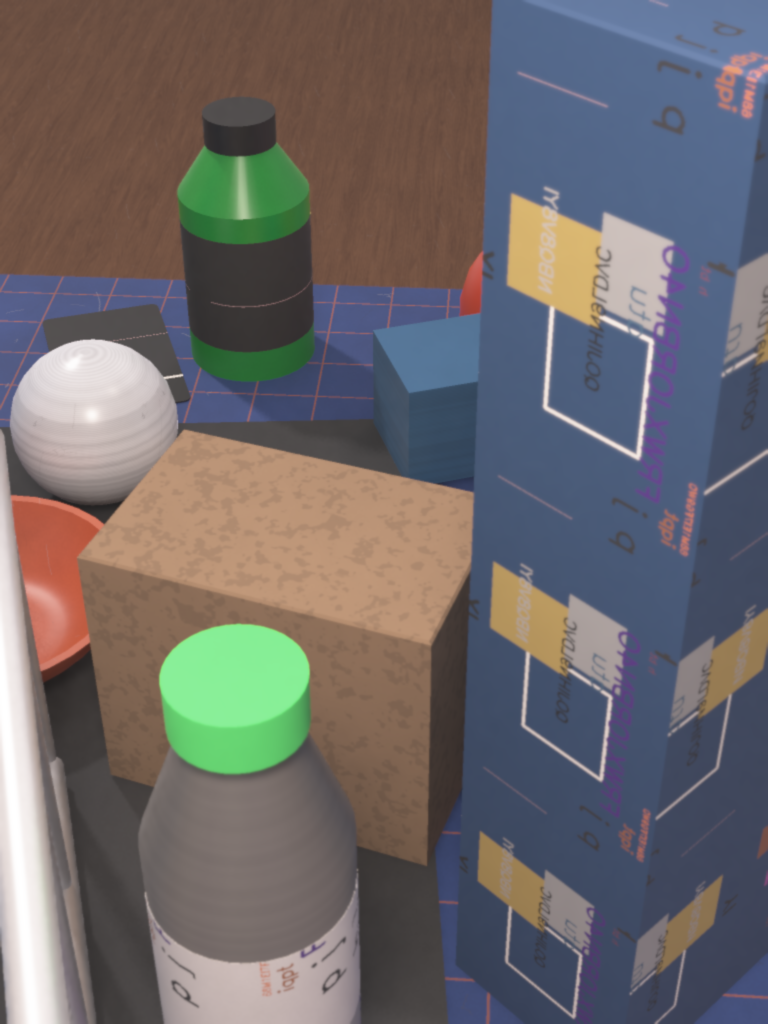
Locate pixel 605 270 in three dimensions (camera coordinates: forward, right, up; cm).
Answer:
(28.9, 4.0, 4.4)

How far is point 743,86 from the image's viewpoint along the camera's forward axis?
0.819ft

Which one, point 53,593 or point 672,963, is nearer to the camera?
point 672,963

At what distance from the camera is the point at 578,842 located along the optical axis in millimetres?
376

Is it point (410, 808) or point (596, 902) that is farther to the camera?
point (410, 808)

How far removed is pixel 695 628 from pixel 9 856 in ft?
0.47

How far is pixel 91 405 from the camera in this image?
0.58 metres

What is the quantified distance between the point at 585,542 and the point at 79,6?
338.6 centimetres

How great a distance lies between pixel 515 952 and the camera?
421mm

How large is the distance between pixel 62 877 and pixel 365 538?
129 millimetres

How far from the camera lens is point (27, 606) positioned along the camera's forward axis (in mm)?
457

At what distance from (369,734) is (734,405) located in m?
0.19

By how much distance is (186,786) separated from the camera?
0.32 metres

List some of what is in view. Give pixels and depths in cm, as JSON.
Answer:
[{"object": "block", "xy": [428, 396], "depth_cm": 60.3}, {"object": "bottle", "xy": [249, 843], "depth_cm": 32.4}]

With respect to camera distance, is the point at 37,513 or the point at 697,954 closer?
the point at 697,954

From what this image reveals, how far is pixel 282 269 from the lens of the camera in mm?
666

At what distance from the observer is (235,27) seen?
334.5 centimetres

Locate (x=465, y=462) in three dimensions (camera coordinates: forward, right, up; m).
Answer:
(0.627, 0.032, 0.020)
